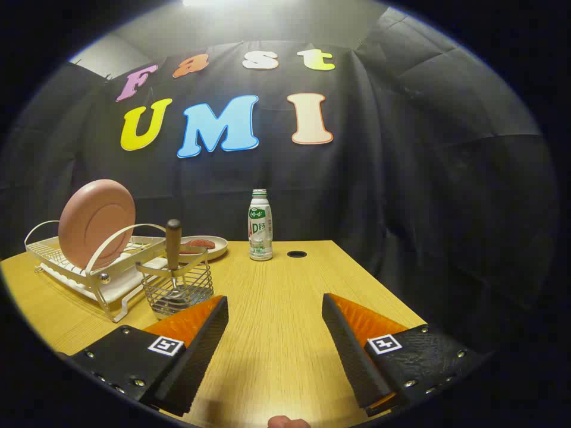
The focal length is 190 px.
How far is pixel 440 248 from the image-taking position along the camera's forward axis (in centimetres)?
43.8

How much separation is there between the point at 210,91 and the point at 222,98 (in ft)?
0.292

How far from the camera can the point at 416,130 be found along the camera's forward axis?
52.5 centimetres

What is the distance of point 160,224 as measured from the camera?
68.5 centimetres

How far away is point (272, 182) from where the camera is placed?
69.6 cm

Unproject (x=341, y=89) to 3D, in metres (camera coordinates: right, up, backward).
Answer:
(0.267, 0.666, -0.699)

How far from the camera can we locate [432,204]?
491mm

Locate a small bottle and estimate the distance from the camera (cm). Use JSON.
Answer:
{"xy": [259, 226], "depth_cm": 45.5}

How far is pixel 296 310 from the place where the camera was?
227mm

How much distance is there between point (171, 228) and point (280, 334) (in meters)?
0.165

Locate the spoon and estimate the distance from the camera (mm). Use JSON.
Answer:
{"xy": [172, 250], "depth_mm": 154}

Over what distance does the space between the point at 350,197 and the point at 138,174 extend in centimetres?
90.8

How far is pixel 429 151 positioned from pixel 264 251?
63.4cm

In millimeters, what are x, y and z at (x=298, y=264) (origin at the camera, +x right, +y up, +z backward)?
(31, -130, -428)

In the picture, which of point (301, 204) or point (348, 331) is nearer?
point (348, 331)

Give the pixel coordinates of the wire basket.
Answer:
(178, 286)

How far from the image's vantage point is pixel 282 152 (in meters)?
0.693

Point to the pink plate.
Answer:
[97,224]

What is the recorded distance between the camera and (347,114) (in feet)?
2.302

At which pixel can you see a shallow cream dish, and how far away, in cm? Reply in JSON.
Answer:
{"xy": [221, 248], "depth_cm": 48.2}

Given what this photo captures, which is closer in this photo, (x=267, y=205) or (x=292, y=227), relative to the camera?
(x=267, y=205)

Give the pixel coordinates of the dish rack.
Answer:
(87, 272)

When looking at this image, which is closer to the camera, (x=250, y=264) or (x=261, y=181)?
(x=250, y=264)
